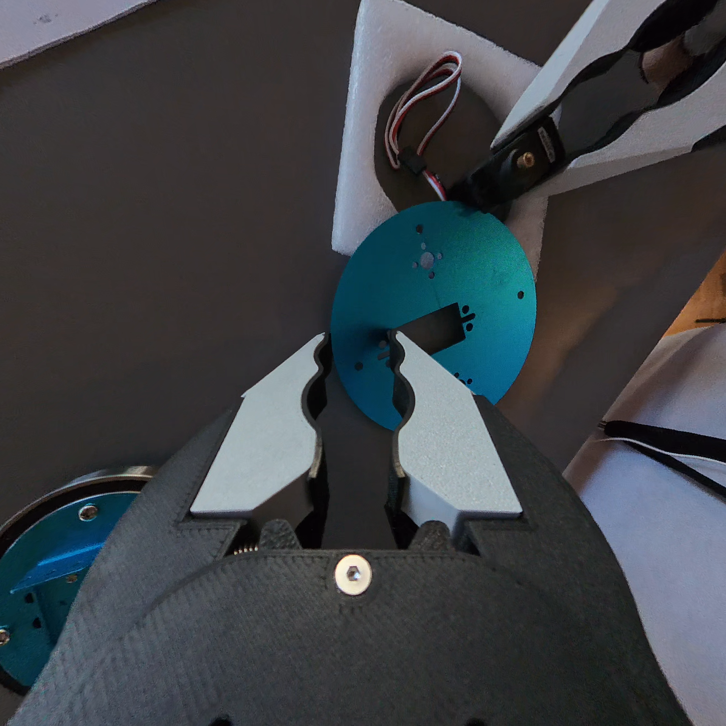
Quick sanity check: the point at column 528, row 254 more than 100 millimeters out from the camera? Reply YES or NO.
YES
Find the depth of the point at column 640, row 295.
209 millimeters
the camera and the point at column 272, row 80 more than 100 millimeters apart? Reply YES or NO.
YES
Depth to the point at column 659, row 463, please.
205 millimeters
